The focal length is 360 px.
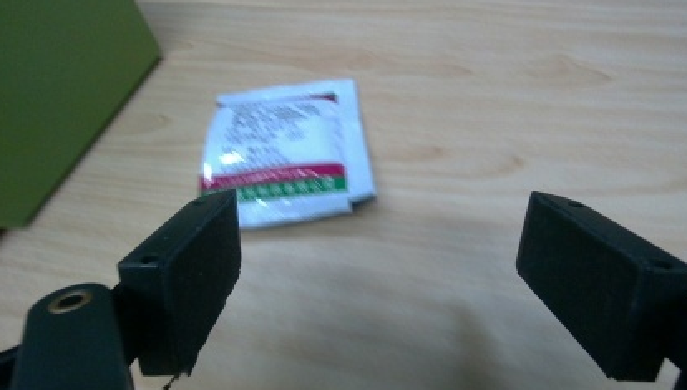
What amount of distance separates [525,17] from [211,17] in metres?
0.197

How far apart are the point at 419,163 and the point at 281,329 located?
0.087m

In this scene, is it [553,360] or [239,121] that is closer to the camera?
[553,360]

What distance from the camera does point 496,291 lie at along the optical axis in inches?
4.81

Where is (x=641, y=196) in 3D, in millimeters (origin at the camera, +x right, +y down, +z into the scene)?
(116, 1, 140)

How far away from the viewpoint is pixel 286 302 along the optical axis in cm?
12.4

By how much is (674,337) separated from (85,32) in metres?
0.225

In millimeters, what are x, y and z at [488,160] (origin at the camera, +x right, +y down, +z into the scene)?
(62, -15, 155)

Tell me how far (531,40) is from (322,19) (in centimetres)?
12.4

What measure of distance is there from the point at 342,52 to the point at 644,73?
155 millimetres

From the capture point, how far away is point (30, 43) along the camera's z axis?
141 millimetres

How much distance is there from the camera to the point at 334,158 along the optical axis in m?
0.148

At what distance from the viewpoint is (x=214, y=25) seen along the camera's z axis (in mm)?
231

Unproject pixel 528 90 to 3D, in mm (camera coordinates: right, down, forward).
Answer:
(91, -52, 178)

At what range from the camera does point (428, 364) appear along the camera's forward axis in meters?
0.111

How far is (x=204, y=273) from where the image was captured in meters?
0.075

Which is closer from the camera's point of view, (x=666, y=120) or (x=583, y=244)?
(x=583, y=244)

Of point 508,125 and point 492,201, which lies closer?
point 492,201

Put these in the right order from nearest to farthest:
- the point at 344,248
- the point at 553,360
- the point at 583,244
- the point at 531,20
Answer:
1. the point at 583,244
2. the point at 553,360
3. the point at 344,248
4. the point at 531,20

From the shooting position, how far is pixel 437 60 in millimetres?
195

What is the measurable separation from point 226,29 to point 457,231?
7.49 inches

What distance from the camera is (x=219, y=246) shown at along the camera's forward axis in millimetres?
82

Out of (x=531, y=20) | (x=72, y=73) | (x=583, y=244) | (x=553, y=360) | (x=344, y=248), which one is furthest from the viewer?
(x=531, y=20)
